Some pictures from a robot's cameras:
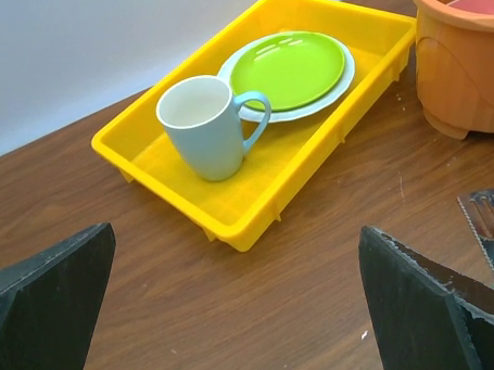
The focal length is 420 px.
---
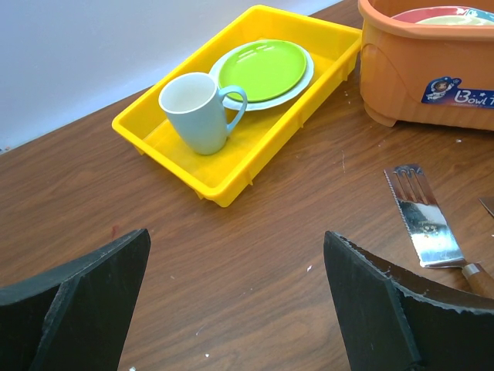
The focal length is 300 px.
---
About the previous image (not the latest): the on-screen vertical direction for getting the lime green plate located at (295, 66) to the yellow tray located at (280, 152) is down
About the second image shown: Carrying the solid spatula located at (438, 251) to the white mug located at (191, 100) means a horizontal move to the left in the frame.
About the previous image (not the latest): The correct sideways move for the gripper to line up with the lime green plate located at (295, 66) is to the right.
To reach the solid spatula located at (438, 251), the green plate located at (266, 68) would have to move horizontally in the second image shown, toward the right.
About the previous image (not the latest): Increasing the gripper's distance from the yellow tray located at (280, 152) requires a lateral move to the left.
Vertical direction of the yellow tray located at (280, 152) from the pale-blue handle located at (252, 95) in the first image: down
